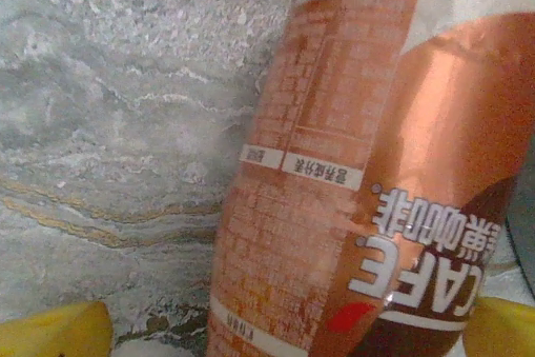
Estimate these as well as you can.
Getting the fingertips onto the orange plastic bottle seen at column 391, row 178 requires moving 1.7 centimetres right, 4.1 centimetres up and 0.8 centimetres back.
